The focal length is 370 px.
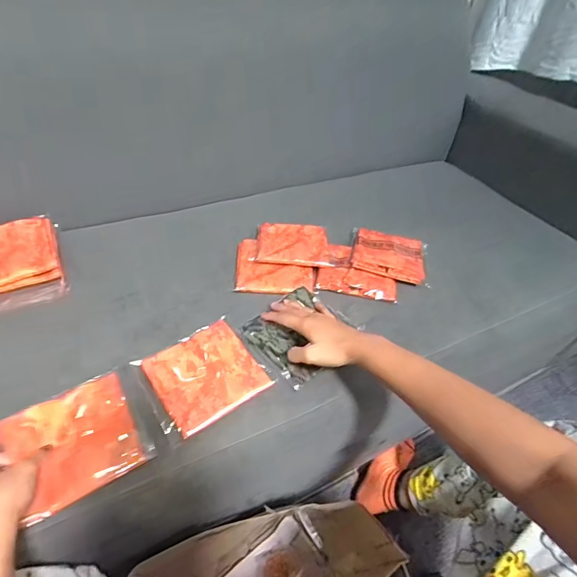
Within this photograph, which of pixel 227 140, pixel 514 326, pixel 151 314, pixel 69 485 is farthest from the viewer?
pixel 514 326

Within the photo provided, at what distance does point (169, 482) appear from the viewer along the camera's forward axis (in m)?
0.400

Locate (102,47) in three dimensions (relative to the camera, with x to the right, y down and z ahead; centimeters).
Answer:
(-33.7, -43.6, 66.4)

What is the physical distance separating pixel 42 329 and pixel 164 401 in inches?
8.71

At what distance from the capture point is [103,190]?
2.285ft

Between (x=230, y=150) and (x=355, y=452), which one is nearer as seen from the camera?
(x=355, y=452)

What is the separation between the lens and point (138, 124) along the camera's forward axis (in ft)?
2.312

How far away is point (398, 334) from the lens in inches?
22.00

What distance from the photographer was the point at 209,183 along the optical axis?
2.360 ft

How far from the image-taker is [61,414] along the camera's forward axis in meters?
0.412

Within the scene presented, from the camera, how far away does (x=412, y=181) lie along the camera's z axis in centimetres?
103.0

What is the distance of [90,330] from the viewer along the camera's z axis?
52.0 cm

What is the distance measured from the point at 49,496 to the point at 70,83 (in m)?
0.666

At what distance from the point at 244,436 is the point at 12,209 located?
1.804ft

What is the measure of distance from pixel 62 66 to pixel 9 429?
24.02 inches

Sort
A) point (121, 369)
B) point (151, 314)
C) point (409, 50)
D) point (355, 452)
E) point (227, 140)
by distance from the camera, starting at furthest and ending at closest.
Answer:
point (409, 50), point (227, 140), point (355, 452), point (151, 314), point (121, 369)

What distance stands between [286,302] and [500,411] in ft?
1.004

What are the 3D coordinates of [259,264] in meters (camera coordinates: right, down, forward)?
(-0.048, -0.040, 0.618)

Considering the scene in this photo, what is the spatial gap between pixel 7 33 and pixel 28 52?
0.110ft

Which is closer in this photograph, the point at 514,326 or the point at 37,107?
the point at 37,107

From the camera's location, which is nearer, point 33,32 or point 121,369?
point 121,369

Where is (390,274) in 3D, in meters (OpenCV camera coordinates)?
(0.170, -0.024, 0.609)

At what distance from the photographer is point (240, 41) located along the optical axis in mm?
661
